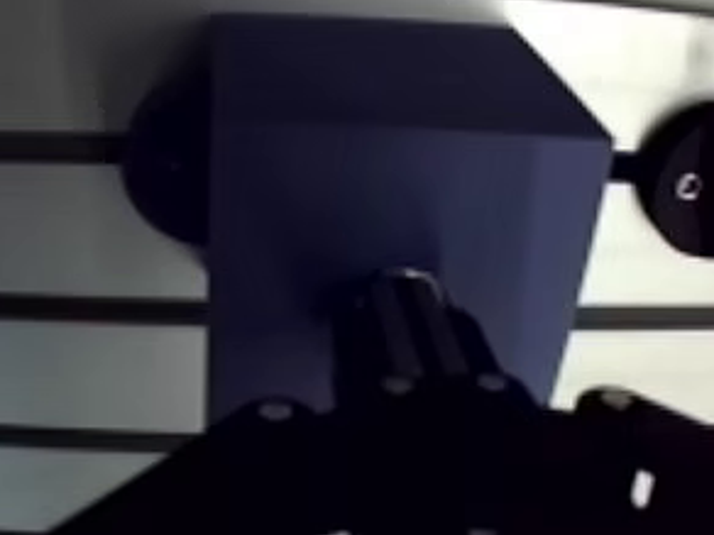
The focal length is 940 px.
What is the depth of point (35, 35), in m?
0.224
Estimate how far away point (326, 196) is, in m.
0.167
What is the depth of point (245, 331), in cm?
18.1
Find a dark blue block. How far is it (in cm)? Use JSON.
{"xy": [414, 150], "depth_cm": 16.3}
